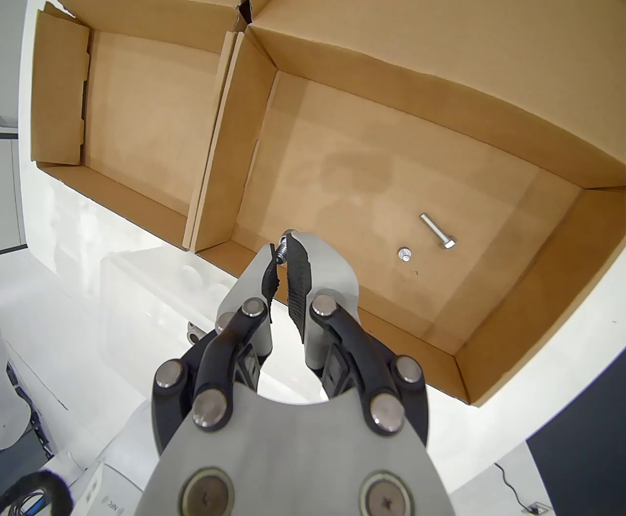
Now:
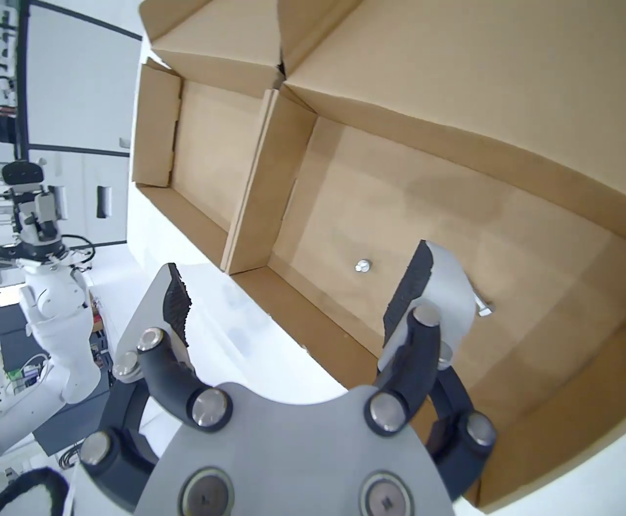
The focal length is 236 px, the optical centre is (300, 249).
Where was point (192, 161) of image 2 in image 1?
[113, 130]
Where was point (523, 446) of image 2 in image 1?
[491, 344]
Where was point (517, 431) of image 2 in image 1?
[482, 335]
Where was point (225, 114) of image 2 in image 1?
[155, 69]
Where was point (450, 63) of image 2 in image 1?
[422, 18]
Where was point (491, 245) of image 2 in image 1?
[450, 187]
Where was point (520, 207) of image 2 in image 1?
[471, 152]
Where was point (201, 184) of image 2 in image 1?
[129, 157]
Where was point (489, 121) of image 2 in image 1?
[461, 71]
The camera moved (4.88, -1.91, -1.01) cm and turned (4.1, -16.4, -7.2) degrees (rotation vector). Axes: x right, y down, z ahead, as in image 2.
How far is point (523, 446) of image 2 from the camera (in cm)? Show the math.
Same point in image 1: (491, 344)
Lens distortion: too large to triangulate
Depth ≈ 15.0 cm
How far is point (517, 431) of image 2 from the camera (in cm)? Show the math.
Same point in image 1: (482, 335)
Lens distortion: too large to triangulate
Depth ≈ 16.5 cm
